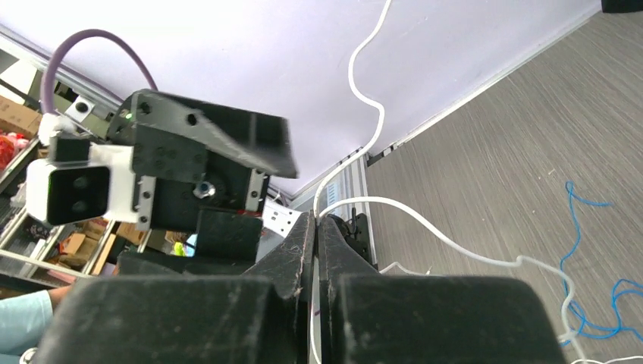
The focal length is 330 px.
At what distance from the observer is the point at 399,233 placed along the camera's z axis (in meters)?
0.643

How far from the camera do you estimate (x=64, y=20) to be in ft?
2.073

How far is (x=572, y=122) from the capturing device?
19.59 inches

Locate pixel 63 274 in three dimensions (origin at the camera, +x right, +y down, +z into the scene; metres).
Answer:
(-2.443, 0.855, 3.046)

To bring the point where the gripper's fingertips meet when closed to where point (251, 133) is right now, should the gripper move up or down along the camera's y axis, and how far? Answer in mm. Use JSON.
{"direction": "up", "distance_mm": 50}

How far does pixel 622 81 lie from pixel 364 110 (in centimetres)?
46.5

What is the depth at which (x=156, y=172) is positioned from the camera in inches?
9.22

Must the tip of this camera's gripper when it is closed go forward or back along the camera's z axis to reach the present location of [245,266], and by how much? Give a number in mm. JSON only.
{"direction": "forward", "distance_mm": 101}

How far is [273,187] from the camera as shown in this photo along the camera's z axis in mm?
996

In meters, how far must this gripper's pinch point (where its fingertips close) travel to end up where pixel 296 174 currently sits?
0.038

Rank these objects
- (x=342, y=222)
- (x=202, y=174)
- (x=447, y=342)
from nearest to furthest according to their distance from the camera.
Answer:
(x=447, y=342) < (x=202, y=174) < (x=342, y=222)

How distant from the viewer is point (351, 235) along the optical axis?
2.344 feet

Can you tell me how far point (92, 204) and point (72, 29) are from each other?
61.3 centimetres

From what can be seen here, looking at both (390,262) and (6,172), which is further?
(6,172)

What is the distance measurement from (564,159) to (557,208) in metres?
0.079

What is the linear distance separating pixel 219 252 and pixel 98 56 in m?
0.662

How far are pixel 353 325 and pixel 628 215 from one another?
20.35 inches

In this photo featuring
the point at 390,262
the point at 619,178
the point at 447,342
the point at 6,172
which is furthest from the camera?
the point at 6,172

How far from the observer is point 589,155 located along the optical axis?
45.7 centimetres

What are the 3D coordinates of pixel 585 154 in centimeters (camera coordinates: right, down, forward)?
(37.5, -4.1, 46.3)

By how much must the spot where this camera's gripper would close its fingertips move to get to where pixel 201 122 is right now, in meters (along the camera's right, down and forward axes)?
(-0.073, -0.054, 0.054)

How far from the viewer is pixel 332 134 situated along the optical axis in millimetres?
847

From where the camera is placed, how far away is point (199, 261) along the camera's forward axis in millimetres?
243

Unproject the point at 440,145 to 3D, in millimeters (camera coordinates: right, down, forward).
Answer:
(241, -77, 676)

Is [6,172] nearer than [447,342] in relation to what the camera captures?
No

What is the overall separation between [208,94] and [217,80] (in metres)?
0.046

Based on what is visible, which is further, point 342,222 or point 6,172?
point 6,172
